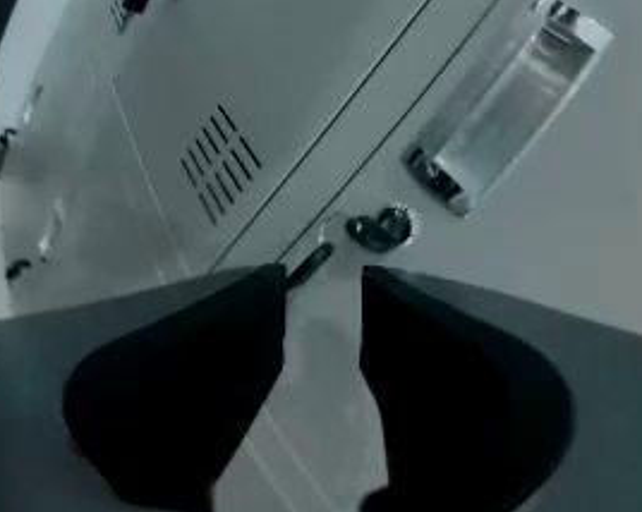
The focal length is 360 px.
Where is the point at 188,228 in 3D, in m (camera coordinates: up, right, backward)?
(0.017, -0.102, -0.278)

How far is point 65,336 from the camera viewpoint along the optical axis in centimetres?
5.7

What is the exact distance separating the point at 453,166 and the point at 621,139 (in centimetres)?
8.1

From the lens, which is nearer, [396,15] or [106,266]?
[396,15]

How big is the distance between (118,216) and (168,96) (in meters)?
0.129

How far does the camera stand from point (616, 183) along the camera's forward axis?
0.136 metres

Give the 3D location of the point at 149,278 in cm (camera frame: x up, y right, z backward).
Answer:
(-2.6, -14.5, -30.9)

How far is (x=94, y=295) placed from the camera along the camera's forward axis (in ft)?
1.205

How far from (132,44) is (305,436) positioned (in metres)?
0.392

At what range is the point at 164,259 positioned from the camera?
297 mm

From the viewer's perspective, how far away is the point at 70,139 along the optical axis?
400 millimetres

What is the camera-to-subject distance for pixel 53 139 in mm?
433

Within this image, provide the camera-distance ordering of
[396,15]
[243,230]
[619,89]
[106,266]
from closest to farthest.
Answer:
[619,89], [396,15], [243,230], [106,266]

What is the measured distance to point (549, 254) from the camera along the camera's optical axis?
0.158 meters

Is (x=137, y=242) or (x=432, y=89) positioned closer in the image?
(x=432, y=89)

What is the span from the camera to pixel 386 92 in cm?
18.3

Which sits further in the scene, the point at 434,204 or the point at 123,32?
the point at 123,32

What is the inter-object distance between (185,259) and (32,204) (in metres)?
0.395

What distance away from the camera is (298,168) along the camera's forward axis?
0.220 metres

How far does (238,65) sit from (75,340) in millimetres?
238

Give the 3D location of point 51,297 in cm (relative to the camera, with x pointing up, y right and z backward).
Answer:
(-8.0, -34.8, -44.2)

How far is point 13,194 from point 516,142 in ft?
2.497

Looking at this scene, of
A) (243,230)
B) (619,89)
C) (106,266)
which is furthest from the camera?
(106,266)
